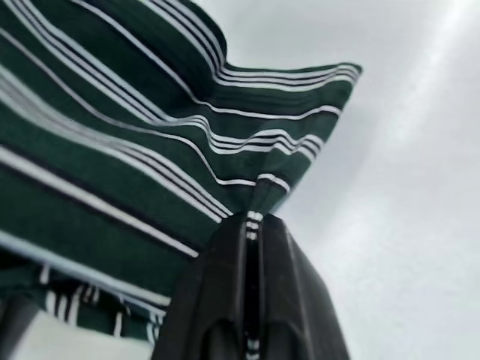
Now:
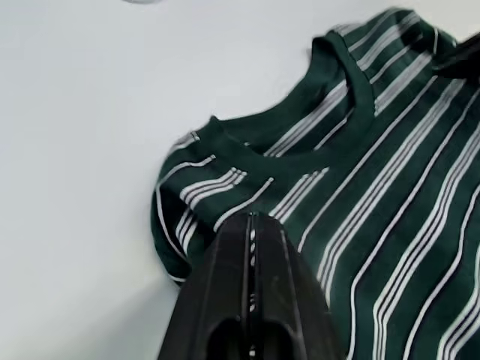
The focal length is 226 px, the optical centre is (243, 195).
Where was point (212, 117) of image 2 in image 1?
out of view
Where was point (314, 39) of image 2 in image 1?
out of view
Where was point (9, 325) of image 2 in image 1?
out of view
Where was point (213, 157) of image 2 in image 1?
out of view
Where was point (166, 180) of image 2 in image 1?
out of view
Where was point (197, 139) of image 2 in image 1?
out of view
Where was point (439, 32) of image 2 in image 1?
out of view
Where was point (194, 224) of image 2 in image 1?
out of view
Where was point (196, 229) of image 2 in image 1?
out of view
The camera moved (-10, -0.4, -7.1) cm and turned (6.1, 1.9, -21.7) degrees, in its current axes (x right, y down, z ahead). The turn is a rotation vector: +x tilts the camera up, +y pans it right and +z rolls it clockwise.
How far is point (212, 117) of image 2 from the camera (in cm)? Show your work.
In image 1: out of view, so can't triangulate
Estimated depth ≈ 16.7 cm
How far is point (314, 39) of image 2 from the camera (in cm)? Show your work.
In image 1: out of view, so can't triangulate
Estimated depth ≈ 19.7 cm
